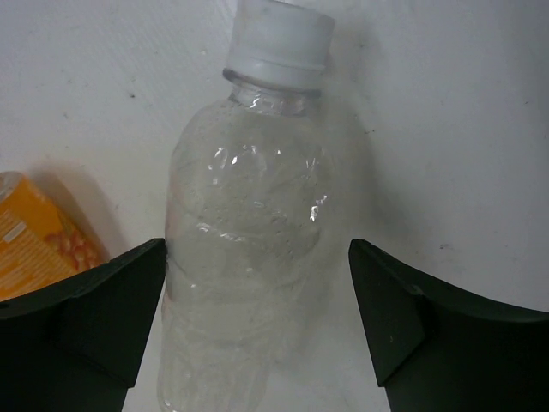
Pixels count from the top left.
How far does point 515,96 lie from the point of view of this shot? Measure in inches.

It's roughly 4.7 in from the lens.

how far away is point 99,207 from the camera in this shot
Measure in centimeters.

21.2 cm or so.

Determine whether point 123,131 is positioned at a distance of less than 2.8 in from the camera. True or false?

false

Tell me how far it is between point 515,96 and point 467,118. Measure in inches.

It comes to 0.6 in.

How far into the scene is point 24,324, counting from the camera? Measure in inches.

It's 2.5 in away.

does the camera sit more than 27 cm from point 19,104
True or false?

false

